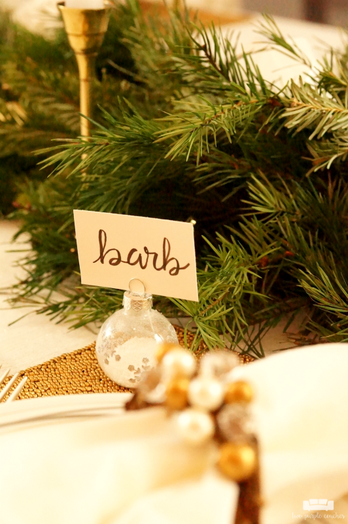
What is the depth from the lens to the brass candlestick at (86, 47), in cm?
50.3
